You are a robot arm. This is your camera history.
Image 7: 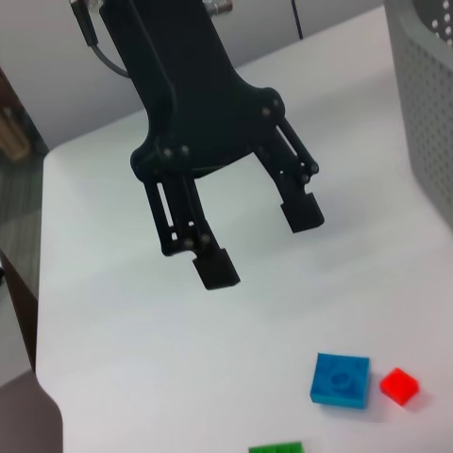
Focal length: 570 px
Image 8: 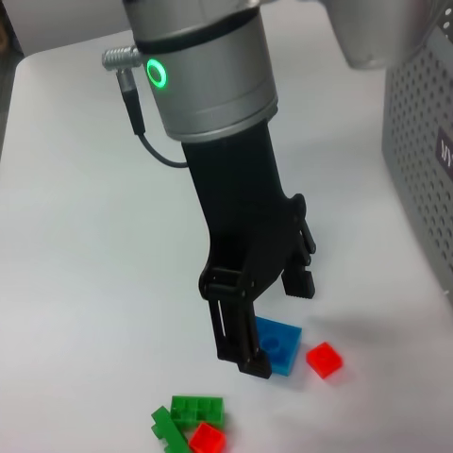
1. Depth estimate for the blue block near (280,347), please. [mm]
approximately 363 mm
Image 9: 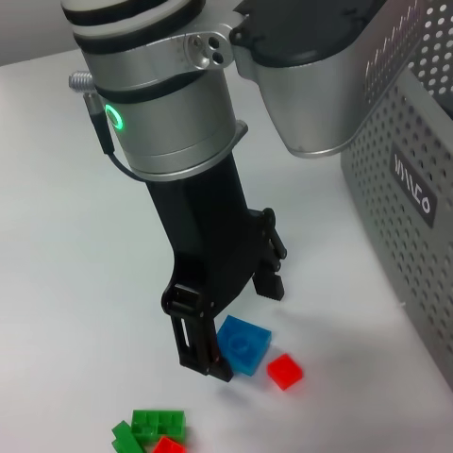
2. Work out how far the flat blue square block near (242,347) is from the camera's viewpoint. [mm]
approximately 369 mm
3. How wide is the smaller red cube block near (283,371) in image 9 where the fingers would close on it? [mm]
approximately 18 mm
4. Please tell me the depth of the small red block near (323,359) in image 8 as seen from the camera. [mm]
approximately 353 mm
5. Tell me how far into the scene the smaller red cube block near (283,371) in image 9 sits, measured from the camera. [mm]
approximately 353 mm
